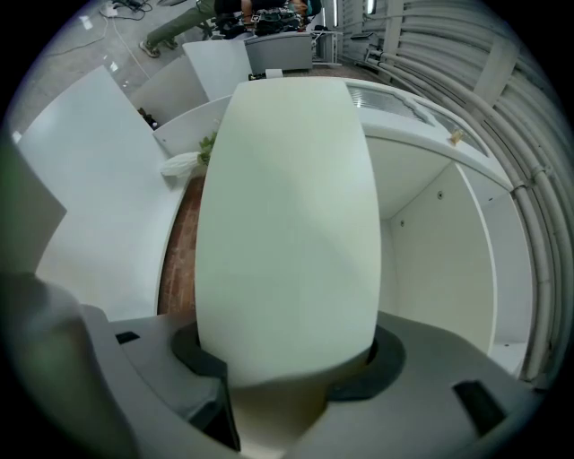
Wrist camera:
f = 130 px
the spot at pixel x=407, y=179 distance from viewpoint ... 19.0 centimetres
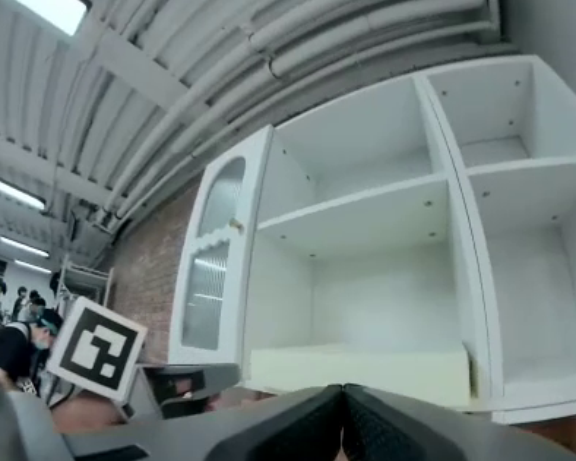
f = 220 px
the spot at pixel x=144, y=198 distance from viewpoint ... 199.4 centimetres
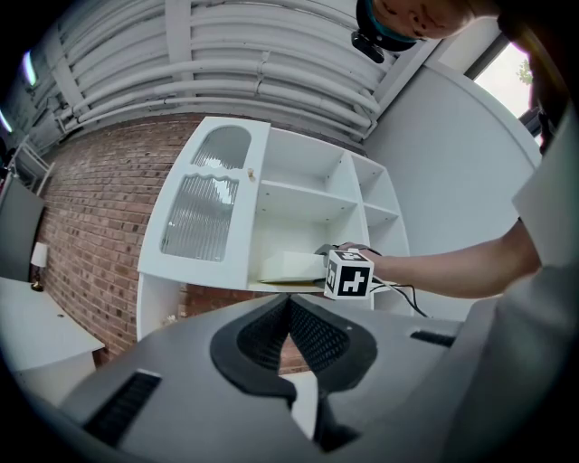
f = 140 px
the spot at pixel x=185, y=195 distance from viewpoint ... 33.4 centimetres
